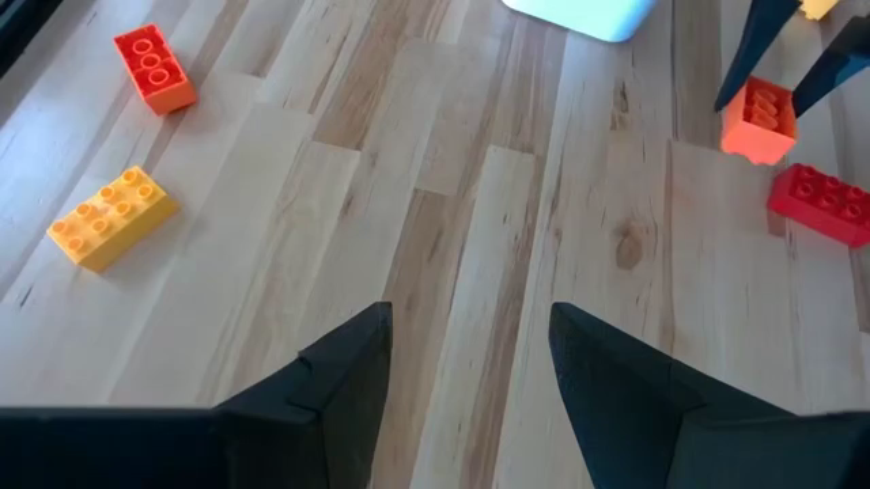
**Which half of the frame is the better place to drop a tool that must not touch the orange-red block seen at (167,93), right or left?**
right

**Ranked by vertical place in the image, with rank 1 nearest the top edge, which of the orange-red block seen at (167,93) or the yellow-orange block seen at (110,222) has the higher-numbered rank?**
the yellow-orange block

**Would the orange-red block seen at (167,93) have a bigger row number than the yellow-orange block seen at (110,222) in an image array where row 0 is the top?**
no

